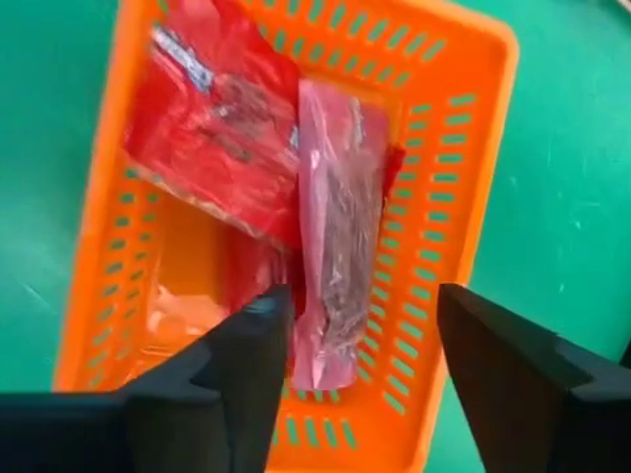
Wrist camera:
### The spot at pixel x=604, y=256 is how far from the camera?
Its depth is about 22.1cm.

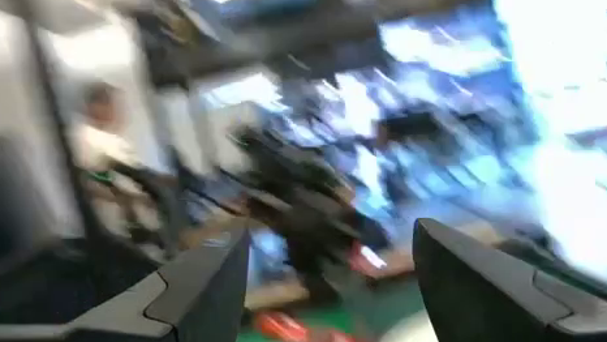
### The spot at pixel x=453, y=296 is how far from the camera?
Its depth is about 8.6cm.

